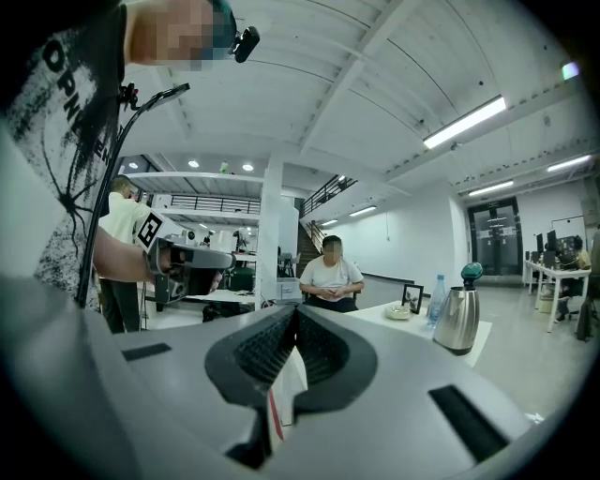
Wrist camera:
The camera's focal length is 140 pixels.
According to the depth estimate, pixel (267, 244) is 1.87 m from the camera.
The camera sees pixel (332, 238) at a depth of 1.40 m.
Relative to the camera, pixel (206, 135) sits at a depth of 1.81 m.
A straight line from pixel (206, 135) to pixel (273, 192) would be 1.57 m long.
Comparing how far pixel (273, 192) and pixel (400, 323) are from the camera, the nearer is pixel (400, 323).
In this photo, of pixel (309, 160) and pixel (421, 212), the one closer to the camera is pixel (309, 160).
